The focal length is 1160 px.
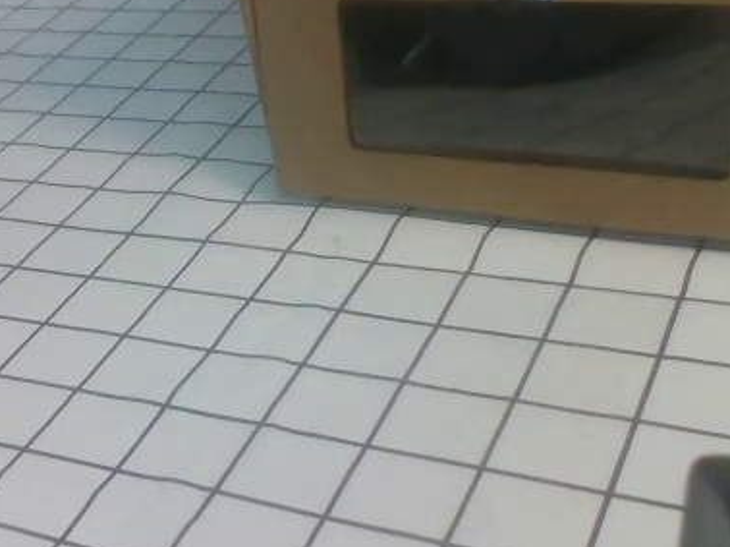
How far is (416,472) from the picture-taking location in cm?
44.4

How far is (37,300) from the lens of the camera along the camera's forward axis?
0.585m

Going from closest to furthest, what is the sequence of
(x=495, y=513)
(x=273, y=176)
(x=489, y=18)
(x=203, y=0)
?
(x=495, y=513) < (x=489, y=18) < (x=273, y=176) < (x=203, y=0)

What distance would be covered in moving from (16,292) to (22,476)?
0.476 ft

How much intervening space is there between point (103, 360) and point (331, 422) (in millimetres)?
124

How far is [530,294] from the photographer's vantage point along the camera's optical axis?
20.76 inches

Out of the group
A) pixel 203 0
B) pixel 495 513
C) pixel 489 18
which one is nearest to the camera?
pixel 495 513

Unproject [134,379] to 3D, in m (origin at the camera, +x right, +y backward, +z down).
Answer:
(-0.104, -0.520, 0.048)

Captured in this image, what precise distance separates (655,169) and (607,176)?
22mm

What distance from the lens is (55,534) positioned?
445mm

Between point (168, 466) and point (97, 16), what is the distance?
53.4 cm

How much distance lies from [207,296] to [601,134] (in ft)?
0.654

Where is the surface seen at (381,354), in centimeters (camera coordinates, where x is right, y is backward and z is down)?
(0.7, -50.8, 3.5)

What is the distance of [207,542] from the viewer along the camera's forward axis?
1.410 ft

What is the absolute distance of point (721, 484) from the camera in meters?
0.108

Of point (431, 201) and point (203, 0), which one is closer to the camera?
point (431, 201)

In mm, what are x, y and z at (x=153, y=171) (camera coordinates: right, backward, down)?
(-124, -682, -60)

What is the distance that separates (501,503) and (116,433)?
16.8 cm

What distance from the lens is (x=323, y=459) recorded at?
18.04 inches

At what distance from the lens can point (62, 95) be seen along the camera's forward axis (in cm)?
79.4

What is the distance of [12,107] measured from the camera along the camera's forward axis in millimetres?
788

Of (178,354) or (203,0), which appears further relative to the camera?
(203,0)
